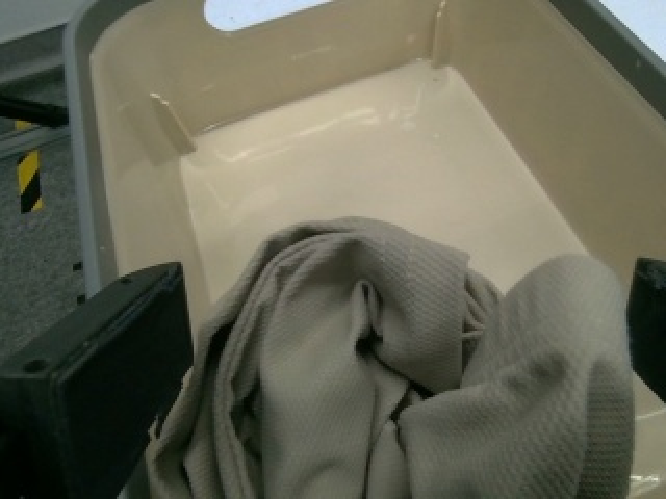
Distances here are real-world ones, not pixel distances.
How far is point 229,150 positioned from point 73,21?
94 mm

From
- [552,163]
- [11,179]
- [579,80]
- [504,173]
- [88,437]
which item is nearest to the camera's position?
[88,437]

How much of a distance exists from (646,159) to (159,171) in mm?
212

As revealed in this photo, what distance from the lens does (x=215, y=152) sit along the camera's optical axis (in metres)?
0.262

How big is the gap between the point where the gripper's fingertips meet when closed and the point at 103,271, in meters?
0.084

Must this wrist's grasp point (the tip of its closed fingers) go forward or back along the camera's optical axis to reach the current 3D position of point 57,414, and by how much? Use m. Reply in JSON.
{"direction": "back", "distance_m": 0.056}

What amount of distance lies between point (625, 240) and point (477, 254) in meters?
0.063

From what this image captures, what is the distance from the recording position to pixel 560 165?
206 mm

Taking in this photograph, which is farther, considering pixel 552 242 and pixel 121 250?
pixel 552 242

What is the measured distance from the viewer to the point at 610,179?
0.179 metres

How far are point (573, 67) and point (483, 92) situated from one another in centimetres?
7.4

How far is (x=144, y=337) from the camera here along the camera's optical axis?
0.075 metres

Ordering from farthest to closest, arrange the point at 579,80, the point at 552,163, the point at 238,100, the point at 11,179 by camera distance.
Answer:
the point at 11,179 → the point at 238,100 → the point at 552,163 → the point at 579,80

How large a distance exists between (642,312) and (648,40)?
0.277 metres

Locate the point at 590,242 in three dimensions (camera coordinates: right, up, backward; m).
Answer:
(0.120, 0.003, -0.204)

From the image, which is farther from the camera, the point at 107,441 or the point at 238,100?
the point at 238,100

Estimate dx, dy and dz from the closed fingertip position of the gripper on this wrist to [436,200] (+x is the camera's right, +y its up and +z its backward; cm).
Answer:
(3.8, 3.3, -12.2)

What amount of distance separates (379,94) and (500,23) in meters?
0.079

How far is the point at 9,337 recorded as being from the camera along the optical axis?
955 millimetres

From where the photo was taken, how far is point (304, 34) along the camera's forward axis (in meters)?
0.243

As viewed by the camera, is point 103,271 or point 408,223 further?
point 408,223

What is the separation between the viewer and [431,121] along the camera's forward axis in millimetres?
258

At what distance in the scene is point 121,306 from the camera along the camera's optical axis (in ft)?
0.241

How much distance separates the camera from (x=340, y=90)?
0.275 m

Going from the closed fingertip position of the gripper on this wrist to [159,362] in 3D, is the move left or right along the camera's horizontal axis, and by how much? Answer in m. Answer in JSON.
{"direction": "left", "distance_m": 0.046}

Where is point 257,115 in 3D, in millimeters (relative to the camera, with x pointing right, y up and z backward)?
(-45, 80, -272)

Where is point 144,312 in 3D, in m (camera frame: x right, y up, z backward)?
(-0.031, -0.010, -0.075)
